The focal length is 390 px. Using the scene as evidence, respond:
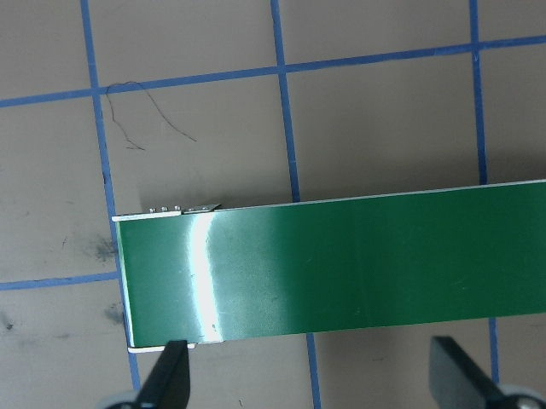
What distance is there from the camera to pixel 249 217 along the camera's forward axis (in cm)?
44.5

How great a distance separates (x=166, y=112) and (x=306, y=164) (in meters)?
0.192

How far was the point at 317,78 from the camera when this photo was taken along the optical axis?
49.9 cm

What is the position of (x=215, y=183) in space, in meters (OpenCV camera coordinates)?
(-0.081, -0.024, 0.512)

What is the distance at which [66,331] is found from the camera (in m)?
0.531

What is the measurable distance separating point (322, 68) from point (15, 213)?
1.458ft

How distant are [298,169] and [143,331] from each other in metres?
0.268

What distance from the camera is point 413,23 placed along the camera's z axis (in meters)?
0.491

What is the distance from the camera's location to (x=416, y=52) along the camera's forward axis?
1.622 feet

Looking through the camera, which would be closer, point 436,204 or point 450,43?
point 436,204

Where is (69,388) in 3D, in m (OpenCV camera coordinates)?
(-0.285, 0.256, 0.537)

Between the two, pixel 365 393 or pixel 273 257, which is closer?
pixel 273 257

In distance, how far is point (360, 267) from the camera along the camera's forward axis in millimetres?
446

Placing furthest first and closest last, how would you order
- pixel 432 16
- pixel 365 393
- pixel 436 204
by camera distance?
1. pixel 365 393
2. pixel 432 16
3. pixel 436 204

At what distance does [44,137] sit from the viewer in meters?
0.512

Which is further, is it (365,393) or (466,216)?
(365,393)

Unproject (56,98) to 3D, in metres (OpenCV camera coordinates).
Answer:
(-0.285, -0.134, 0.508)

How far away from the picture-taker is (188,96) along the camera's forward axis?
0.504 m

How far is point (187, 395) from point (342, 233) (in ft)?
1.055

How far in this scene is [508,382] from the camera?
1.720 feet

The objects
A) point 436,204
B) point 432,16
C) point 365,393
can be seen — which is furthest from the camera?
point 365,393

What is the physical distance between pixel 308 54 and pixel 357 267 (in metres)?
0.270

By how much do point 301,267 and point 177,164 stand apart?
20.9cm
